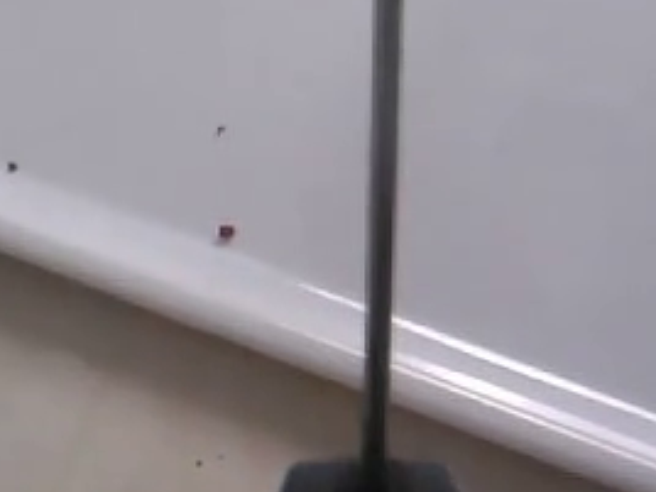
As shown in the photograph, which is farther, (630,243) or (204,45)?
(204,45)

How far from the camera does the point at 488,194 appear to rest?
0.25m

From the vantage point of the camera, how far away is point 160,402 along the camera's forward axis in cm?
23.6

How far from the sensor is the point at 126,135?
0.26 metres

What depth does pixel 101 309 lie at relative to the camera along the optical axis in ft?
0.80

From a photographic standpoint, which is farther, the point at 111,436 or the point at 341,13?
the point at 341,13

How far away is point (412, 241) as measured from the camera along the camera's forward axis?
247 millimetres

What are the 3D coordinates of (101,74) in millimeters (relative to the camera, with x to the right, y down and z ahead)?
(-49, -37, 265)

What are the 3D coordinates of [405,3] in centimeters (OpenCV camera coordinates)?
(1.7, -5.4, 26.9)

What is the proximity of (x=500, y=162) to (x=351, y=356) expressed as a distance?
0.05 meters

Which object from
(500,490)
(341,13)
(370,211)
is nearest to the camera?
(500,490)

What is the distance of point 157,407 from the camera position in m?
0.24

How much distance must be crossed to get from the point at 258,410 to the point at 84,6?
0.10 meters

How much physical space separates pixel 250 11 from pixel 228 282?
0.07 meters

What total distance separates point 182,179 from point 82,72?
35 millimetres

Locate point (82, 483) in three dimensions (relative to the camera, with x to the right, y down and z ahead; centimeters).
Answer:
(-4.6, 4.5, 23.1)

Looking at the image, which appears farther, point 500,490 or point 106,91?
point 106,91

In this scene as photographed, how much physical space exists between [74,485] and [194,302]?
0.135 ft

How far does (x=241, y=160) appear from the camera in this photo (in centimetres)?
25.5

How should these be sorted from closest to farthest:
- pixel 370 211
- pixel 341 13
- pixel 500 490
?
pixel 500 490, pixel 370 211, pixel 341 13

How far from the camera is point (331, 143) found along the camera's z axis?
0.26 meters

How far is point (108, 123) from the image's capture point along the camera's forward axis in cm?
26.0

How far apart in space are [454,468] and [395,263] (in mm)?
43
